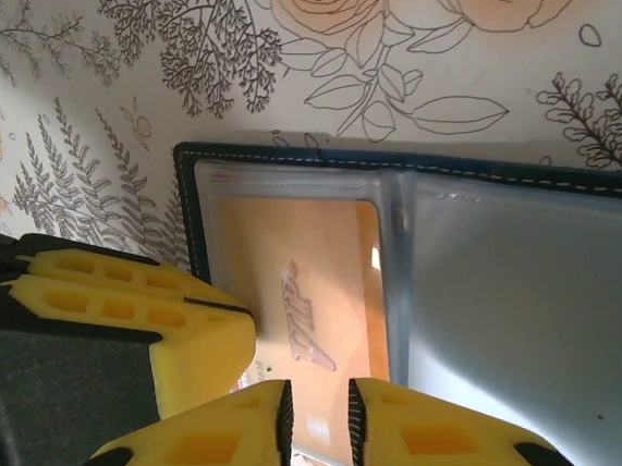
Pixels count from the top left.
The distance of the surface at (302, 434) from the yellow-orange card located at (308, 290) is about 6.0cm.
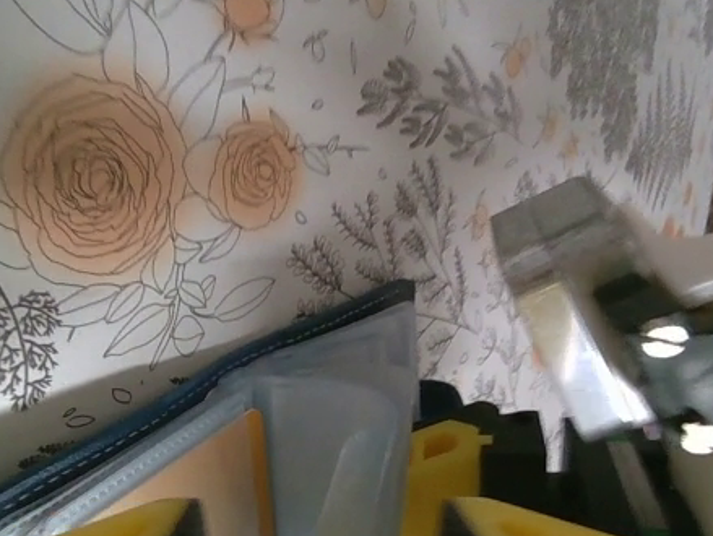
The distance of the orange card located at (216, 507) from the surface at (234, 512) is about 0.7cm.
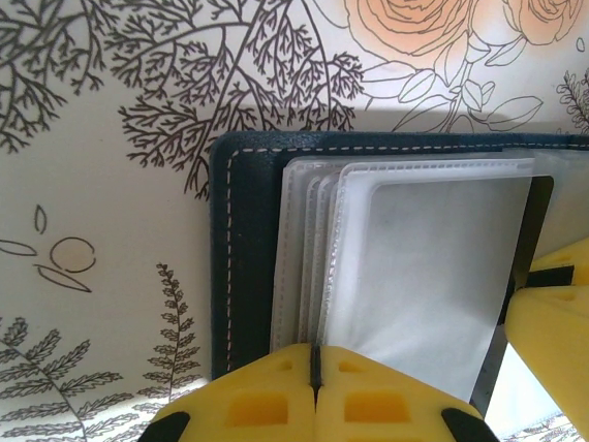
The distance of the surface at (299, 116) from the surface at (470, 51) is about 4.6cm.
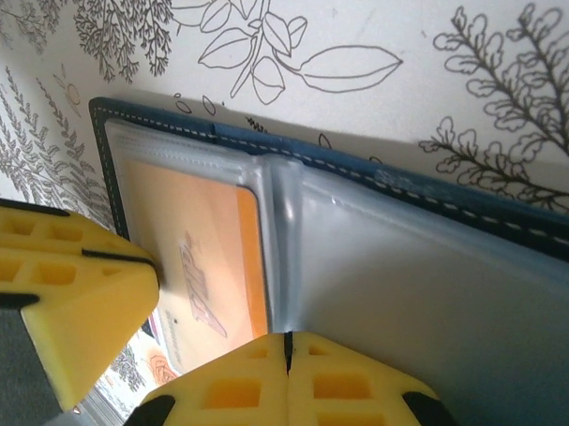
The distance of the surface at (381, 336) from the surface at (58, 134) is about 15.1cm.
